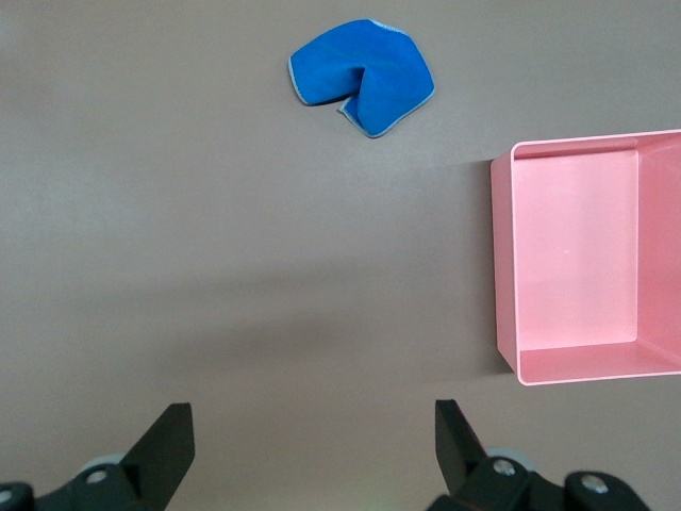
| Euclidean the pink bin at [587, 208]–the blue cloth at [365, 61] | 16 in |
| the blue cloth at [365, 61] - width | 6 in |
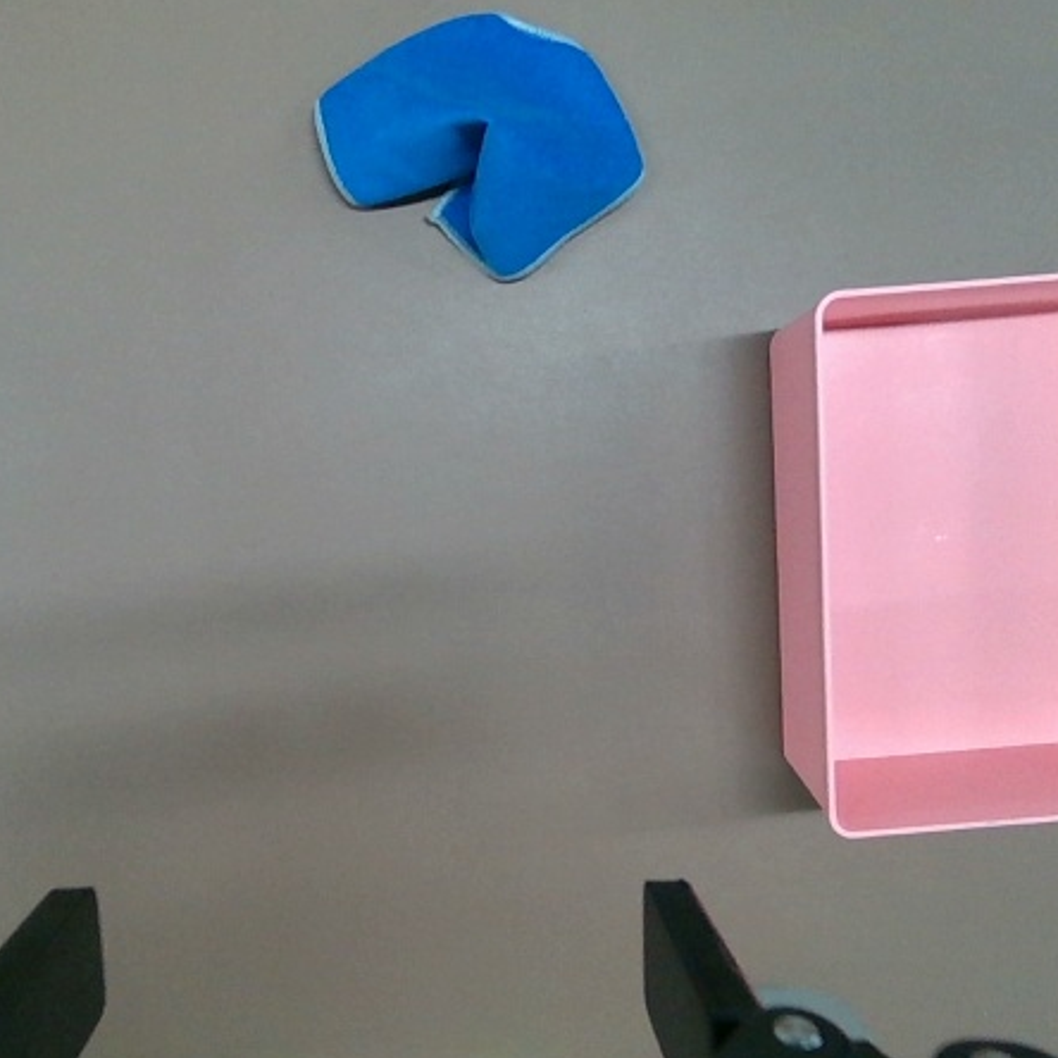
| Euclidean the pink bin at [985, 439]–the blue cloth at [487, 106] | 16 in |
